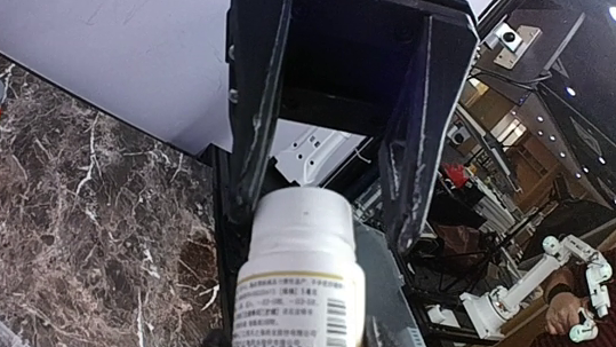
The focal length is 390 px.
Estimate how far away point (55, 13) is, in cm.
57.8
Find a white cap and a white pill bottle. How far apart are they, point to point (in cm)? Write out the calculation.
White cap: at (296, 219), depth ≈ 9.7 cm
White pill bottle: at (300, 298), depth ≈ 8.1 cm
Gap in the image plane ≈ 1.5 cm
Depth gap = 9.7 - 8.1 = 1.6 cm
Total distance = √(gap in the image plane² + depth gap²) = √(1.5² + 1.6²) = 2.2 cm
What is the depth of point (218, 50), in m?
0.687
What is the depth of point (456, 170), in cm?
379.9
